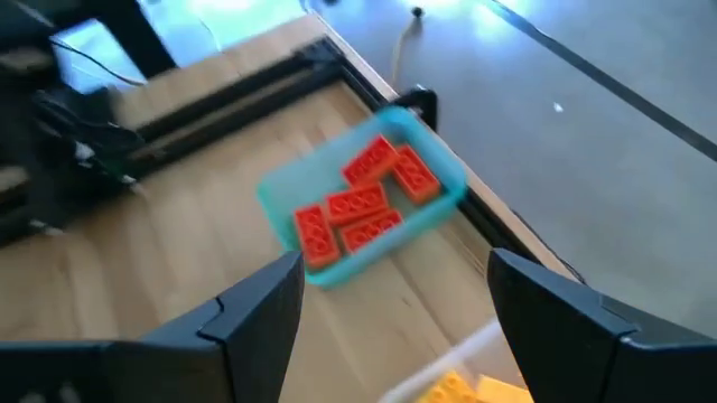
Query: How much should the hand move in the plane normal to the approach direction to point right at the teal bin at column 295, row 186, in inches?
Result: The alignment correction needed for the teal bin at column 295, row 186 in the gripper's own frame is 3.5 inches to the left and 2.7 inches down.
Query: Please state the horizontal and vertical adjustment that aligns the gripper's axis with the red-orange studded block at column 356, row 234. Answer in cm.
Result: The gripper should go 2.0 centimetres to the left and 10.6 centimetres down.
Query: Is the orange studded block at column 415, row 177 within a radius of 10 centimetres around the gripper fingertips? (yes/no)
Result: no
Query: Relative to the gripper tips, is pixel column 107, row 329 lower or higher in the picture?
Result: Pixel column 107, row 329 is lower in the picture.
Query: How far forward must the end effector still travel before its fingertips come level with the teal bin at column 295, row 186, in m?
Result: Close to 0.282 metres.
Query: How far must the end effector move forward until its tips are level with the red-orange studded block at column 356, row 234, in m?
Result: Looks like 0.242 metres.
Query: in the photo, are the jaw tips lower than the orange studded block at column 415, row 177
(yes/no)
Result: Yes.
